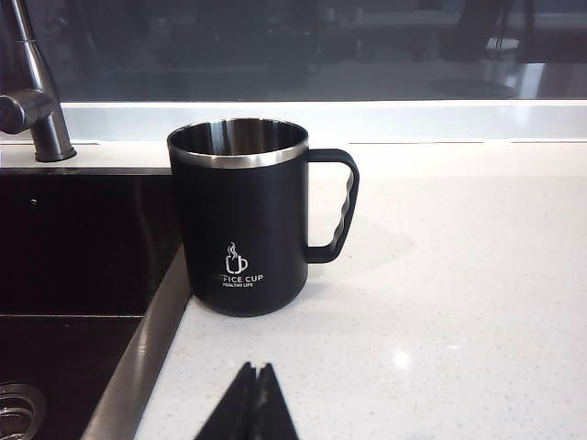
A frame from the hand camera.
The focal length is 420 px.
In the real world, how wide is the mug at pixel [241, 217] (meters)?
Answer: Approx. 0.11 m
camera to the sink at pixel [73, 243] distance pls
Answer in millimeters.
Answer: Approx. 502 mm
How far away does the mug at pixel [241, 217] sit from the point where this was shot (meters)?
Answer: Approx. 0.23 m
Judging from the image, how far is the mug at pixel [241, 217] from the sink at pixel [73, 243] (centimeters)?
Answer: Approx. 36 cm
